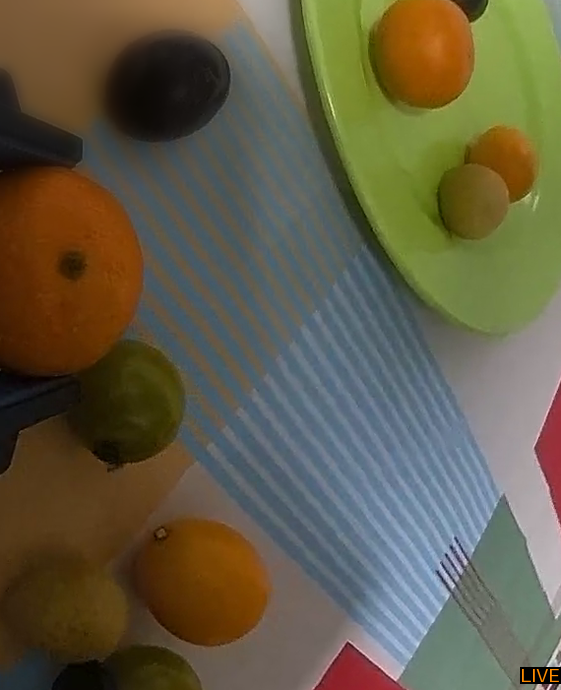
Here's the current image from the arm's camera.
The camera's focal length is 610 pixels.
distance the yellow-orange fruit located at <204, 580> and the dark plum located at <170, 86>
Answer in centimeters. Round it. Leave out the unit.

12

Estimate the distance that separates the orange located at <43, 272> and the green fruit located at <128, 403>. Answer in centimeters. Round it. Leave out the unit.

4

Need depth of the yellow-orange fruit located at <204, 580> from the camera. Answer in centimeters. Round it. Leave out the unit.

14

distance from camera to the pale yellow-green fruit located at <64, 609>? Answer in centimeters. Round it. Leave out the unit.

12

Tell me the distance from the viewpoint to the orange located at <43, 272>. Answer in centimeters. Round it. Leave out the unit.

9

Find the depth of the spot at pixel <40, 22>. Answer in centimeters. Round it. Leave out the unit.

12

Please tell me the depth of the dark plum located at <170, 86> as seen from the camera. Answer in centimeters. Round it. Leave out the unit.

13

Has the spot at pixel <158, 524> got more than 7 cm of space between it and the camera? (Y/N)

Y

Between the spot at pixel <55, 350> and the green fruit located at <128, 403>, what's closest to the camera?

spot at pixel <55, 350>

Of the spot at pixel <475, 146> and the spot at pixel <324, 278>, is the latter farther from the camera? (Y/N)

N

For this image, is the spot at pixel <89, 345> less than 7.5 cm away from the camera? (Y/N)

N

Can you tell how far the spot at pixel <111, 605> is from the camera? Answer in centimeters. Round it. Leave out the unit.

13

